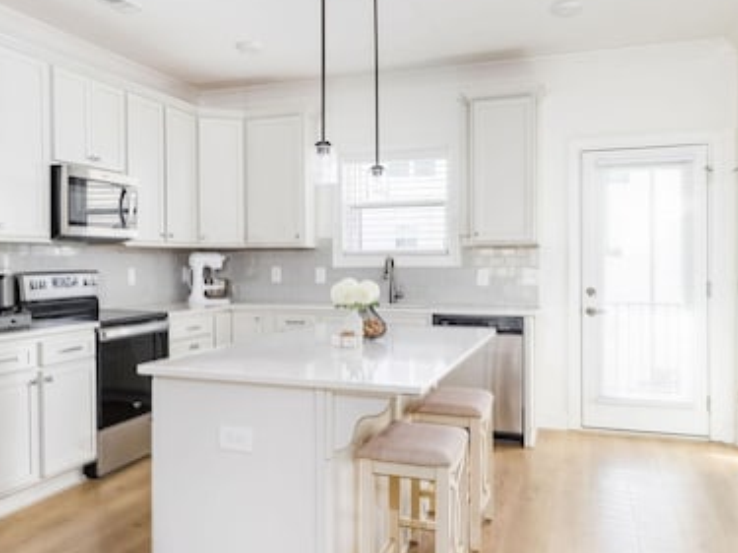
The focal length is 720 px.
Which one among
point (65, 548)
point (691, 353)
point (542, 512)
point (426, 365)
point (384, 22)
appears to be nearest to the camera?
point (426, 365)

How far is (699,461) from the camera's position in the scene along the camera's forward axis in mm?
4636

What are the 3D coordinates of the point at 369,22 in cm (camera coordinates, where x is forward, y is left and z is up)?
(436, 1, 155)

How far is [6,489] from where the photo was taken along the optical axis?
129 inches

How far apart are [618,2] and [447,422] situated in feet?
8.45

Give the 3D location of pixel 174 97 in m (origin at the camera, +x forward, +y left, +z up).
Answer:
(5.42, 1.52, 1.40)

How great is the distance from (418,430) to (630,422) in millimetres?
3099

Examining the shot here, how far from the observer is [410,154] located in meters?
5.53

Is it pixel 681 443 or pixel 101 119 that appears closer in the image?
pixel 101 119

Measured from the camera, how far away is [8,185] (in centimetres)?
355

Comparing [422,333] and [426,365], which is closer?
[426,365]

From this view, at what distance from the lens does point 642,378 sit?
523cm

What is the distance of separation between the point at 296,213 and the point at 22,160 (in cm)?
222

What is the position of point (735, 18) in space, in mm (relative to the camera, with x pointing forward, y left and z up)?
(4541, -2159, 1541)

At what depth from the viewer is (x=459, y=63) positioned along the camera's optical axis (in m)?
5.37

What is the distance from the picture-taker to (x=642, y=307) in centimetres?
521

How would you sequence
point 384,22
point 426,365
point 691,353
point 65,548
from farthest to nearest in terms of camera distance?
point 691,353, point 384,22, point 65,548, point 426,365

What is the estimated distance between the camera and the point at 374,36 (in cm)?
430

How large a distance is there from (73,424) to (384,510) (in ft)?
6.14

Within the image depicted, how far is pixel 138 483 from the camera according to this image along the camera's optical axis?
12.7 ft

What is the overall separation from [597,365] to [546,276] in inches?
27.9

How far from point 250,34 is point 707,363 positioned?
3.73 meters
